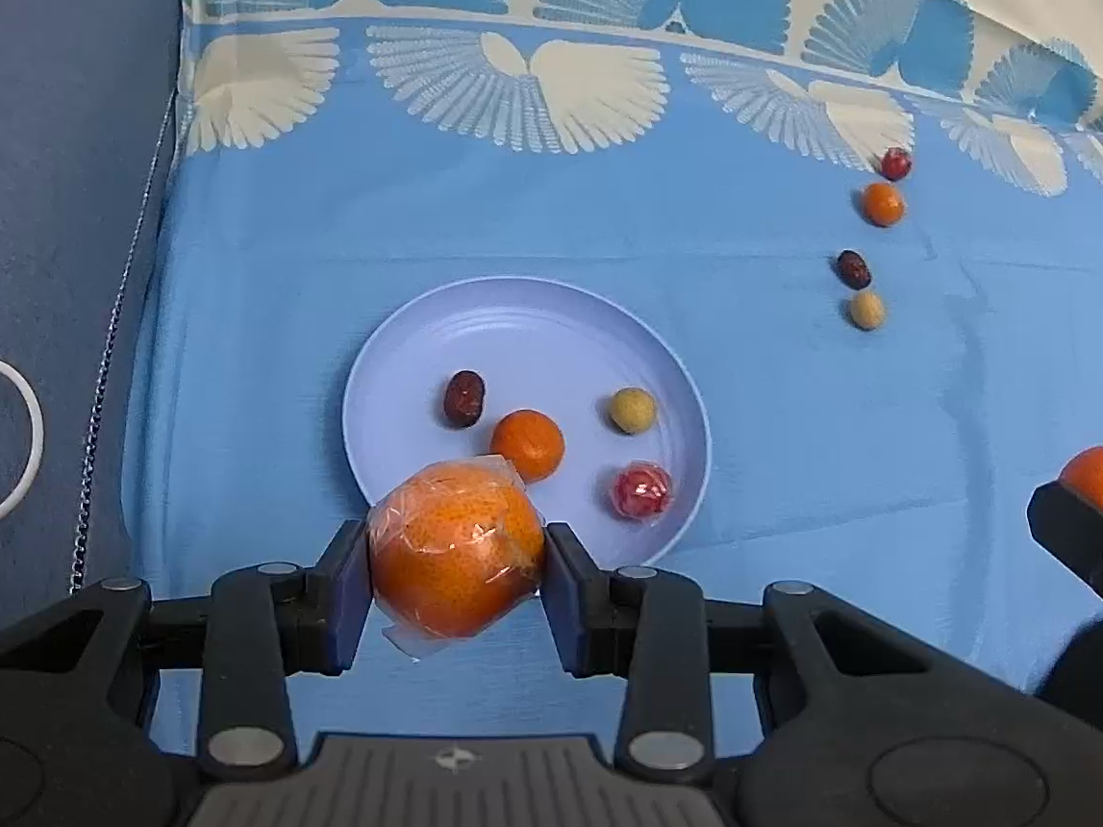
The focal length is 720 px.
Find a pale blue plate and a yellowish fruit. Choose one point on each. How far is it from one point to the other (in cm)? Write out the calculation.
Pale blue plate: at (548, 345), depth ≈ 42.4 cm
Yellowish fruit: at (634, 411), depth ≈ 39.0 cm
Difference across the image ≈ 5.8 cm
Depth difference = 42.4 - 39.0 = 3.4 cm
Straight-line distance = √(difference across the image² + depth difference²) = √(5.8² + 3.4²) = 6.7 cm
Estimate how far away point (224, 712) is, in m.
0.07
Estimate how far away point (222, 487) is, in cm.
35.4
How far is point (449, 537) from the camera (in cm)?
13.0
